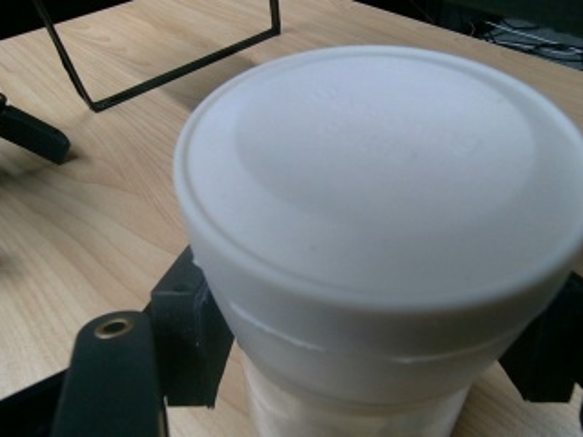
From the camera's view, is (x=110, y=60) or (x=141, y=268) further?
(x=110, y=60)

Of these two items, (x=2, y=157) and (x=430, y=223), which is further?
(x=2, y=157)

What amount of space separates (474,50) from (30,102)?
40.4 centimetres

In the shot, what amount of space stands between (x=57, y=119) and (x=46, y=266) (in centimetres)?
16.4

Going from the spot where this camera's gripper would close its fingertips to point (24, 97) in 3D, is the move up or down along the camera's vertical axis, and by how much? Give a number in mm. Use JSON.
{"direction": "up", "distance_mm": 114}

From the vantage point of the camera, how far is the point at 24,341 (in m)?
0.20

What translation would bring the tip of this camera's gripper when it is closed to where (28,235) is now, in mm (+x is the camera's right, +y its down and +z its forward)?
(-172, 4, 132)

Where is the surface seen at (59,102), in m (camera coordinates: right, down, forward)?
(-0.199, -0.100, 0.354)

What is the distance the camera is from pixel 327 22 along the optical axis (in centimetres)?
45.0

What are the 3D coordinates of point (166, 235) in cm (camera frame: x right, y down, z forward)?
(-7.1, 1.0, 23.4)

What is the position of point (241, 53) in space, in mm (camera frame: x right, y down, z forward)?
(-49, -166, 401)

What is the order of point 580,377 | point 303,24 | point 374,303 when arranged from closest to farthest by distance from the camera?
point 374,303
point 580,377
point 303,24

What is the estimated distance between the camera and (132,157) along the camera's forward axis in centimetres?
28.9

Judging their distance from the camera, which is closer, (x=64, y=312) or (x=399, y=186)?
(x=399, y=186)

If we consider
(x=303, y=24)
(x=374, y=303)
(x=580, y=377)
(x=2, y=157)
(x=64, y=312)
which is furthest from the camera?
(x=303, y=24)

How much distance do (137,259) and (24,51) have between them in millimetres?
351

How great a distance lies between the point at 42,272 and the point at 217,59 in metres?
0.26

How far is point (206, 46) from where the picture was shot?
1.387 feet

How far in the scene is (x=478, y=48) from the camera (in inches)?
14.39

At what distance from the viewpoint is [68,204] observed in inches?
10.21

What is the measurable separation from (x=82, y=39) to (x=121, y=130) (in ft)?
0.70

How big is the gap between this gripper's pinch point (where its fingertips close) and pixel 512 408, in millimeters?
100

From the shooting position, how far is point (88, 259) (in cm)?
22.7

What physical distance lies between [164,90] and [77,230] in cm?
16.7

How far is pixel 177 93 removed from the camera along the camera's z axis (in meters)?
0.35

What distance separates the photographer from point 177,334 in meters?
0.07

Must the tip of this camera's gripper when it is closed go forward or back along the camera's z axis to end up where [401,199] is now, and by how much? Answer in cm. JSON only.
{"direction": "back", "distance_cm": 6.0}
